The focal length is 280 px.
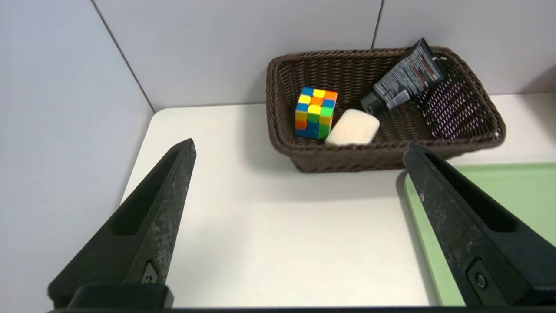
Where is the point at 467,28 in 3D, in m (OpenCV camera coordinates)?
(0.287, -0.196, 0.417)

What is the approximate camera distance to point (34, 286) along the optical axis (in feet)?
0.921

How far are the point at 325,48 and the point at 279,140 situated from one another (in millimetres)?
195

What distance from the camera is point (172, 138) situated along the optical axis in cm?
49.7

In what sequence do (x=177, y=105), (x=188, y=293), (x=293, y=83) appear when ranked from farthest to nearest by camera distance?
1. (x=177, y=105)
2. (x=293, y=83)
3. (x=188, y=293)

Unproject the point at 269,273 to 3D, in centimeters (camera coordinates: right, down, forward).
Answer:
(-1.0, 14.4, 35.0)

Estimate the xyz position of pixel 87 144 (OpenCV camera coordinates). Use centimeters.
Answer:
(-24.9, -1.9, 36.3)

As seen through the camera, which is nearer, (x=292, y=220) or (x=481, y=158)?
(x=292, y=220)

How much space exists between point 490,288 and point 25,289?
37.3 cm

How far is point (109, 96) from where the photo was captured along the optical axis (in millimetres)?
413

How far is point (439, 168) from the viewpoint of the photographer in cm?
10.4

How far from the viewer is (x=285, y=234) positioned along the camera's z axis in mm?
378

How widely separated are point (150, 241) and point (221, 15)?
1.320 feet

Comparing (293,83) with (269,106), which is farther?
(293,83)

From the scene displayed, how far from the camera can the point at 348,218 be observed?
0.387m

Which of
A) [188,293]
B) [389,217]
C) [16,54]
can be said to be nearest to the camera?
[16,54]

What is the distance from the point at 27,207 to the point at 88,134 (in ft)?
0.397

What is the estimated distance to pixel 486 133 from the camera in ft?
1.154

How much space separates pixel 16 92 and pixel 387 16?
17.99 inches

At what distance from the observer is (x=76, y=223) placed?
0.339 metres

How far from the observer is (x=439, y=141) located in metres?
0.336

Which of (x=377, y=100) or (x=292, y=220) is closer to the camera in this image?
(x=292, y=220)

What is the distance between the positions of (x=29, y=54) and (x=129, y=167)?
214 millimetres
